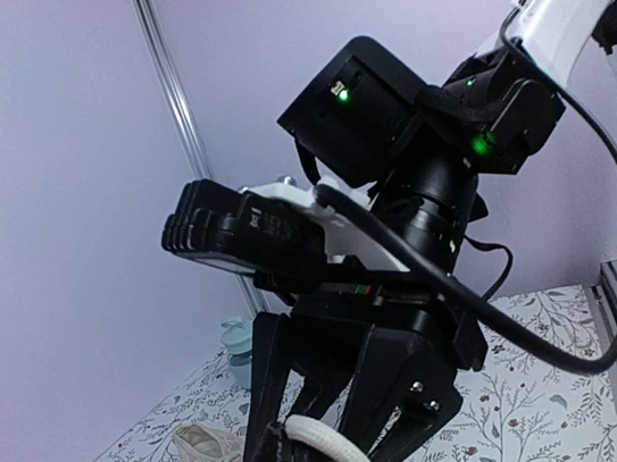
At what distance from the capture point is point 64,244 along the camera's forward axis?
549 mm

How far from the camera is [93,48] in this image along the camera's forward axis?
643 mm

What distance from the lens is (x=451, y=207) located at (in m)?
0.20

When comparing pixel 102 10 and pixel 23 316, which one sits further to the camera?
pixel 102 10

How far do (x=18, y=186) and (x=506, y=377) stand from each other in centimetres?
75.1

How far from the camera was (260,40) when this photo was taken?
683 millimetres

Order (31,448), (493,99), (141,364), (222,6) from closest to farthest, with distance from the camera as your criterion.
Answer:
(493,99) < (31,448) < (141,364) < (222,6)

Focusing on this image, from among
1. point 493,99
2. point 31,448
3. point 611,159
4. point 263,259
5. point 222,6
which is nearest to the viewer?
point 263,259

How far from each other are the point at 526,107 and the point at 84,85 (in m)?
0.73

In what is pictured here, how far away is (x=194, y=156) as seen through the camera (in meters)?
0.83

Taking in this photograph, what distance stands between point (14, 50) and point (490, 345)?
2.973 ft

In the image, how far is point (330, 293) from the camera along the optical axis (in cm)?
17.6

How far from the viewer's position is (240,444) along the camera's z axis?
378mm

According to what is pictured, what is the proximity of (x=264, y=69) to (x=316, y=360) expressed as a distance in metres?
0.64

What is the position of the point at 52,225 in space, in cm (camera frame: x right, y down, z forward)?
(-41.5, -1.2, 53.7)

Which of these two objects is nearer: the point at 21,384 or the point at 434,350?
the point at 434,350

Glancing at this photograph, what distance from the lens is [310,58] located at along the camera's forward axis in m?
0.66

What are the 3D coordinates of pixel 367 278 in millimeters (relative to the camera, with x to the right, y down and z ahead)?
(26, 21, 168)

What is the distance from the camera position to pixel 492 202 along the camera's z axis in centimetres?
60.6

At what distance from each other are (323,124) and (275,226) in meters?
0.09

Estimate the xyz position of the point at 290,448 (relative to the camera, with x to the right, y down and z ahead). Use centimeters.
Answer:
(-0.4, 4.9, 7.7)

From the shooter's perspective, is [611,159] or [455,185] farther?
[611,159]

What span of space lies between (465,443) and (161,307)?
0.57 m
